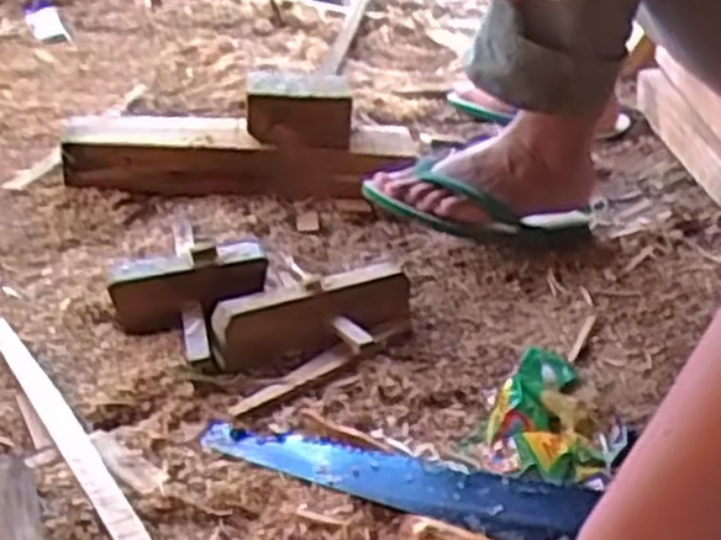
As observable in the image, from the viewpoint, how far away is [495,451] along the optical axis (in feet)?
2.540

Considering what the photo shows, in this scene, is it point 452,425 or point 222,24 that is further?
point 222,24

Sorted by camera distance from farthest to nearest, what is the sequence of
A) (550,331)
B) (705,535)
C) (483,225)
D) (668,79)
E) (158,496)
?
(668,79)
(483,225)
(550,331)
(158,496)
(705,535)

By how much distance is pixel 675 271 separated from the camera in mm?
997

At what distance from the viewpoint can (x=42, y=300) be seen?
2.981 feet

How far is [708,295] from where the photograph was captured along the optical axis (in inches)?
37.56

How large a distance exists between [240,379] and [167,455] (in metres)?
0.107

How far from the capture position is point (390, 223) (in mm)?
1059

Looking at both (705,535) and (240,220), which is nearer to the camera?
(705,535)

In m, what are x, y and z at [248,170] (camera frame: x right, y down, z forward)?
(-0.131, -0.117, 1.118)

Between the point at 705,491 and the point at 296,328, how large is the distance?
504 millimetres

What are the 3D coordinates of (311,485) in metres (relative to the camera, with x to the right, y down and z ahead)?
(-0.037, 0.165, 0.732)

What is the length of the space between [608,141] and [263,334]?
64.2cm

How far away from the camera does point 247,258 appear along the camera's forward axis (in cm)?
88.8

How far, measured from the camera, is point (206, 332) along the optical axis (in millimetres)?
827

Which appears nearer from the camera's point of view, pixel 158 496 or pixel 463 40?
pixel 158 496

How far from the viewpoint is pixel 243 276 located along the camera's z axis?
2.882 feet

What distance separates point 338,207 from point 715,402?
715 mm

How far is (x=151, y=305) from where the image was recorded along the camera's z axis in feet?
2.864

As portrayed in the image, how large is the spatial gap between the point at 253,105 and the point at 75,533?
2.093ft

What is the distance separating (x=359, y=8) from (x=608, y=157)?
2.310 ft

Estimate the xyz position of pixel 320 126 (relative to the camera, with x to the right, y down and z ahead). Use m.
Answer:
(-0.047, -0.168, 1.116)

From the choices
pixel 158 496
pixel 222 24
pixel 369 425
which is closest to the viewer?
pixel 158 496
